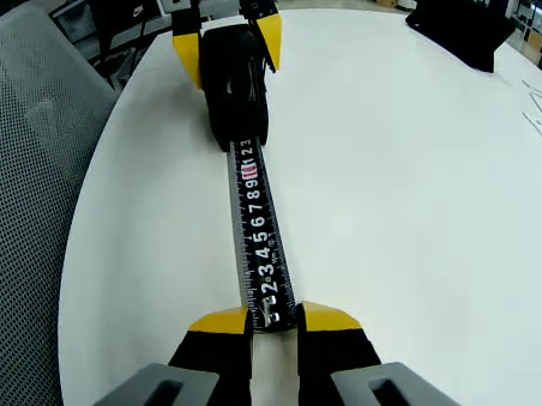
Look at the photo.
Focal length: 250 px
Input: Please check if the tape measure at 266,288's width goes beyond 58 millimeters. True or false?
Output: false
